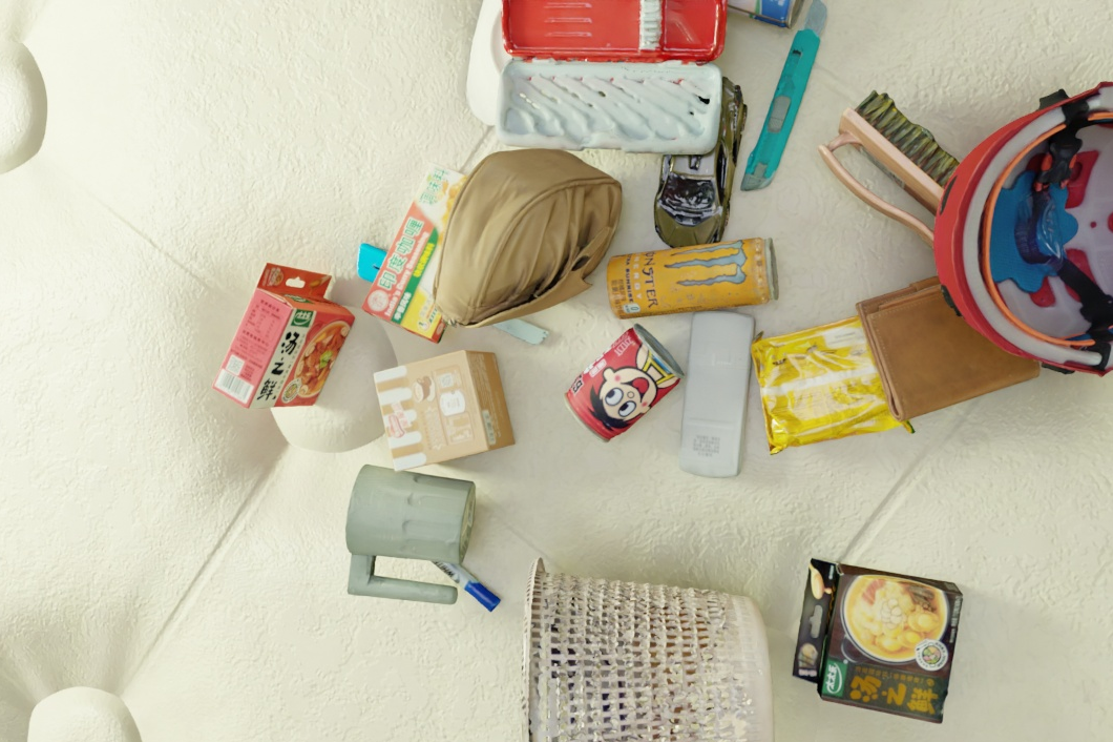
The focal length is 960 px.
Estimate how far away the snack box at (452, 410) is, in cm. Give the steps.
Endpoints: (383, 423), (504, 393)
Actual size: about 11.6 cm
Apparent size = sqrt((504 - 383)^2 + (423 - 393)^2) = 125 px
Distance = focal length * actual size / apparent size = 960 * 11.6 / 125 = 89.1 cm
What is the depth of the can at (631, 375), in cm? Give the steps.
Endpoints: (582, 423), (663, 346)
Actual size: about 10.0 cm
Apparent size = sqrt((663 - 582)^2 + (423 - 346)^2) = 112 px
Distance = focal length * actual size / apparent size = 960 * 10.0 / 112 = 85.7 cm
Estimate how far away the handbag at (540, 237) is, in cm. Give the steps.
Endpoints: (440, 238), (614, 237)
Actual size: about 14.6 cm
Apparent size = sqrt((614 - 440)^2 + (238 - 237)^2) = 174 px
Distance = focal length * actual size / apparent size = 960 * 14.6 / 174 = 80.6 cm
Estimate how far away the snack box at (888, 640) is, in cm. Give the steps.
Endpoints: (798, 629), (954, 655)
Actual size: about 13.6 cm
Apparent size = sqrt((954 - 798)^2 + (655 - 629)^2) = 158 px
Distance = focal length * actual size / apparent size = 960 * 13.6 / 158 = 82.6 cm
